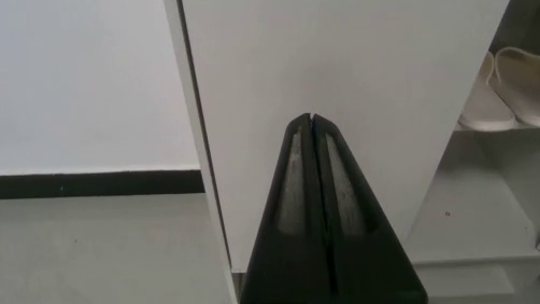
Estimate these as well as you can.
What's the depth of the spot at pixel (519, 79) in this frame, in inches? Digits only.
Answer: 16
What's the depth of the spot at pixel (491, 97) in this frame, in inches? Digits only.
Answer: 16
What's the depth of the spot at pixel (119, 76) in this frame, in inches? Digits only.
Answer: 21
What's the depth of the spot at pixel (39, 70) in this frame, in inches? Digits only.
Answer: 21
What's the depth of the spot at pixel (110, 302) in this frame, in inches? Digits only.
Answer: 23
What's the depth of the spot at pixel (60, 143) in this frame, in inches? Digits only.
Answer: 25
